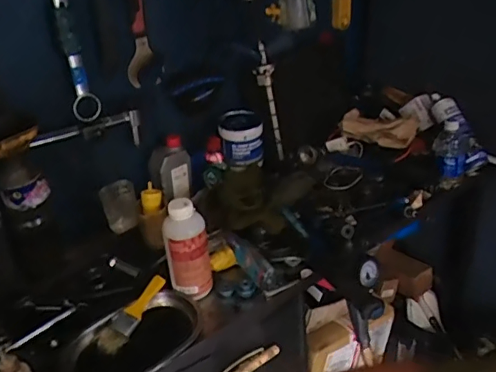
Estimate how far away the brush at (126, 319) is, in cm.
86.0
